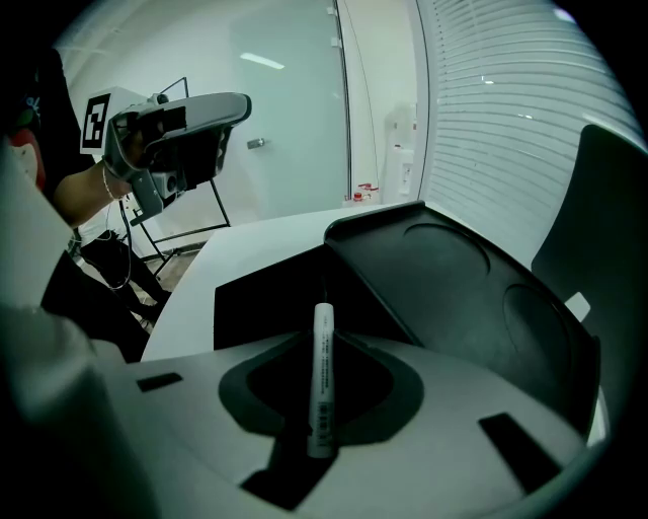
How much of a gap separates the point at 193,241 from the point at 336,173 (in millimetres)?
1964

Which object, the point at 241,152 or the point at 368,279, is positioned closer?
the point at 368,279

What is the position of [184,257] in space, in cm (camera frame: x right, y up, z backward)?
(-185.9, -2.8, -165.6)

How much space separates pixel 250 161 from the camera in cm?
119.1

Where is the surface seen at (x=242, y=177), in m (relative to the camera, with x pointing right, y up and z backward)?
(-0.762, 0.745, -1.271)

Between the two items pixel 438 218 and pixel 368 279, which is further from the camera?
pixel 438 218

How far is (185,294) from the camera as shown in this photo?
0.185 m

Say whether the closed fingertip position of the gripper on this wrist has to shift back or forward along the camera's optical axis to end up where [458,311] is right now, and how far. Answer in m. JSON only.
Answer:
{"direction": "back", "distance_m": 0.037}

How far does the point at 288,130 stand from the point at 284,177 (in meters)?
0.414

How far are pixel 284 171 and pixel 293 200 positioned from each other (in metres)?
0.277

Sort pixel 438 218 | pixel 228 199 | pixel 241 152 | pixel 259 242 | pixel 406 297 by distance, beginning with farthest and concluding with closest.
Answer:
pixel 228 199 > pixel 241 152 > pixel 259 242 > pixel 438 218 > pixel 406 297

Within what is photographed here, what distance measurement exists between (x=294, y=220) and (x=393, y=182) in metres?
1.454

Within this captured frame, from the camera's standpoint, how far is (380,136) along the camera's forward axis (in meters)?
1.213

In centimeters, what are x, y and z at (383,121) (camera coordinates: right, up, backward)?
(58.3, 129.0, -112.3)

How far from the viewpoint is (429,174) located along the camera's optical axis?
1.216 ft

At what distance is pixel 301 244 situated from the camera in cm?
25.9

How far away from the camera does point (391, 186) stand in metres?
1.412

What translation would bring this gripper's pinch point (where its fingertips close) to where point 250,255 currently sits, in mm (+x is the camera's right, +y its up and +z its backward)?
(-116, 53, -141)

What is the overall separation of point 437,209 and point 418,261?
1.158ft

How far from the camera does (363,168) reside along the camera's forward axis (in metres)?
1.357

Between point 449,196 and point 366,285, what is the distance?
41.9 cm

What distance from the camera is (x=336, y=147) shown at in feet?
3.657

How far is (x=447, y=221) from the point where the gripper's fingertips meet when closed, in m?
0.178

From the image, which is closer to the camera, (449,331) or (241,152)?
(449,331)

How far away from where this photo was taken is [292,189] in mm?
1348

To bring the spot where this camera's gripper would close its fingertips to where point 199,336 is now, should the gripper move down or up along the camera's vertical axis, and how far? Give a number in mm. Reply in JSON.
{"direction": "down", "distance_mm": 39}

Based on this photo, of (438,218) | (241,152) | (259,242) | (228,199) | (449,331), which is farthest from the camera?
(228,199)
